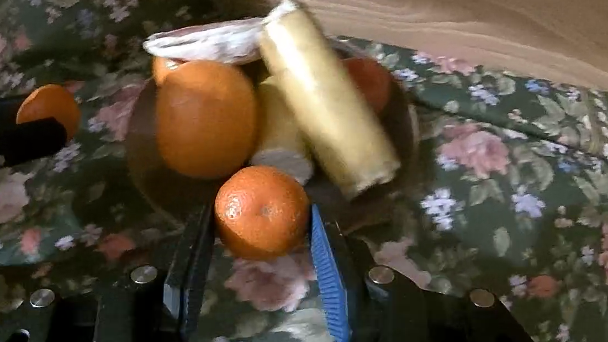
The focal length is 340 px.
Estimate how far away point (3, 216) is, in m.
0.19
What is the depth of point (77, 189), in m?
0.21
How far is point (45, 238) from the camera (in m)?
0.18
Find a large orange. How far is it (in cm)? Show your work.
Position in the image: (205, 104)
Edge pixels: (206, 61), (206, 178)
Span in pixels = 178 - 61 = 117 px
Physical span ≈ 6.1 cm
Distance = focal length · physical span / span in pixels = 340 · 6.1 / 117 = 17.7 cm
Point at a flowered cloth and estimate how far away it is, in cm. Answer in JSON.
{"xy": [527, 196], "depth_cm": 17.9}
